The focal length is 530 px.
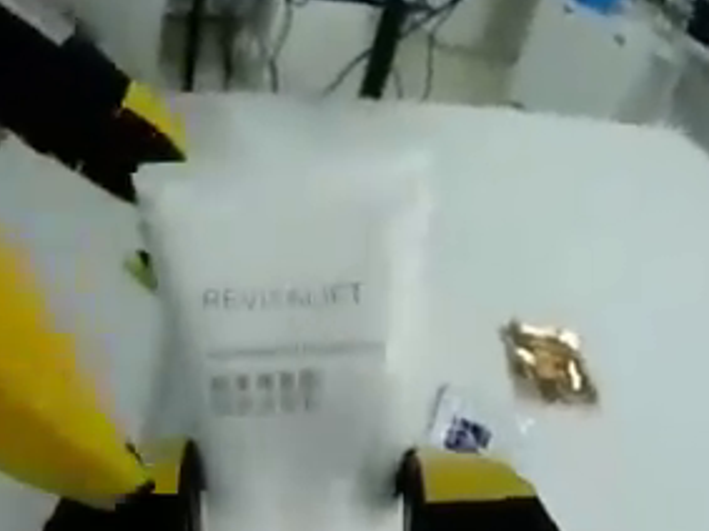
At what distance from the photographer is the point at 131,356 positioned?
0.826 feet

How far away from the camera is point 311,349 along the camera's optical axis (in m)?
0.110

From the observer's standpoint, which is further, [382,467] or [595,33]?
[595,33]

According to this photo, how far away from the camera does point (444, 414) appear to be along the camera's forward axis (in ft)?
0.921

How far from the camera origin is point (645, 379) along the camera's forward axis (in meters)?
0.345

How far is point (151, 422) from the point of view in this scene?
0.228 metres

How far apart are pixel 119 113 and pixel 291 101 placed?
0.410 meters

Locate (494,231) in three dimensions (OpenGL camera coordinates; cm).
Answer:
(11.9, 2.7, -43.8)

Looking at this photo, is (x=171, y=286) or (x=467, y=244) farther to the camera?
(x=467, y=244)

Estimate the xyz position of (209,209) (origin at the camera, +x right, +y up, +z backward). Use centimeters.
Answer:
(-2.9, 1.1, -10.3)

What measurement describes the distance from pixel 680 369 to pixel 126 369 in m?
0.396

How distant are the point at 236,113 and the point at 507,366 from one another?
0.331m

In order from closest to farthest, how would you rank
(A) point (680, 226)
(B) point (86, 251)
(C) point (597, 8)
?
(B) point (86, 251), (A) point (680, 226), (C) point (597, 8)

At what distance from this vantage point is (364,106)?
564mm

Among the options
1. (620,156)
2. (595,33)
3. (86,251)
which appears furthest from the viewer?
(595,33)

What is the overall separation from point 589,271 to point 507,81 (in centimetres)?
278.6

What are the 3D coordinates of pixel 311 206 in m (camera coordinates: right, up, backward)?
(-0.009, 0.012, -0.107)

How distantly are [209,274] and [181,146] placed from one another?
61mm

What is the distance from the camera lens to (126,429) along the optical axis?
0.726 ft

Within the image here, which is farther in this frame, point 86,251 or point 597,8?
point 597,8

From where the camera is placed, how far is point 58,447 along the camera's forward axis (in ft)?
0.187

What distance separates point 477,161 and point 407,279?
0.452 meters

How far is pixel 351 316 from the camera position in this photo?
0.362ft
